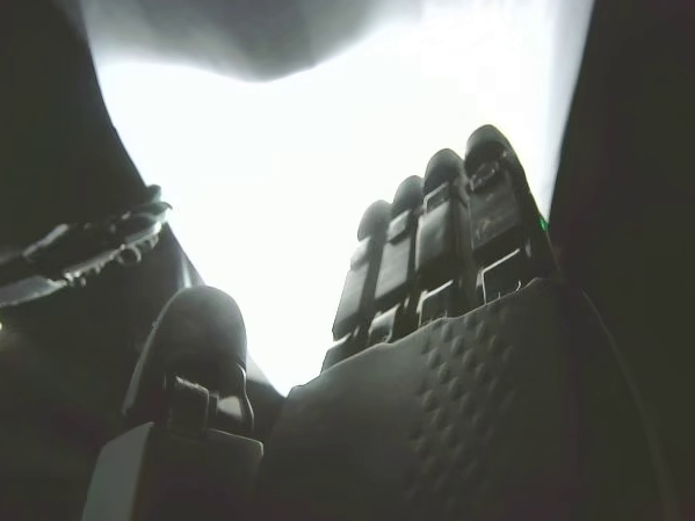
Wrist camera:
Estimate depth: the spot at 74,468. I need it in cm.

Looks like 86.1 cm.

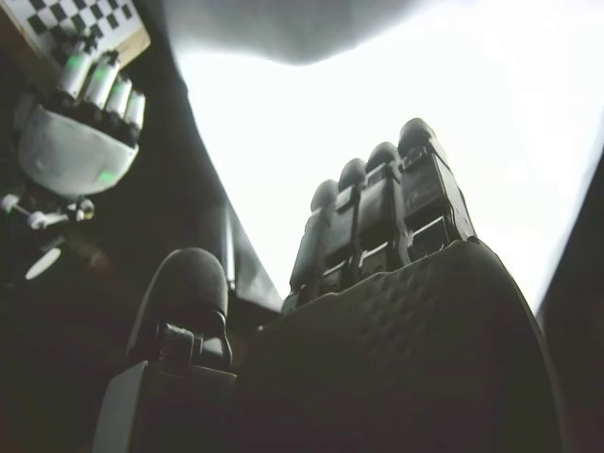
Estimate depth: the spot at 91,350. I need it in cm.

Looks like 83.2 cm.

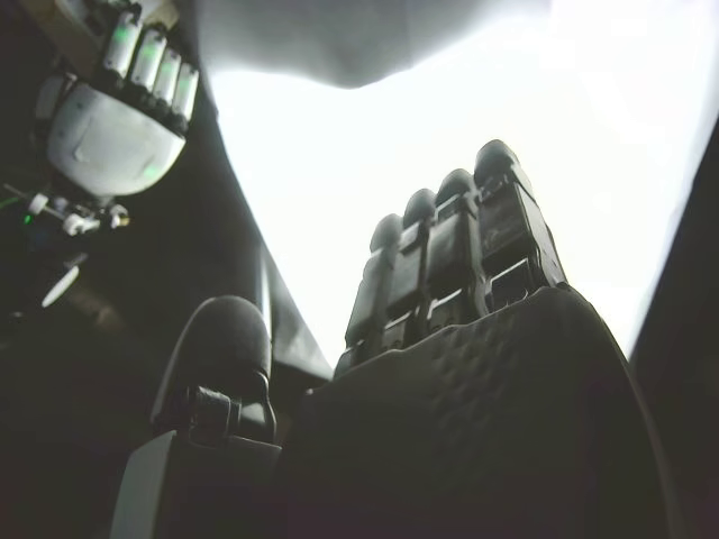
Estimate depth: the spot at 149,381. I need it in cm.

Looks like 86.4 cm.

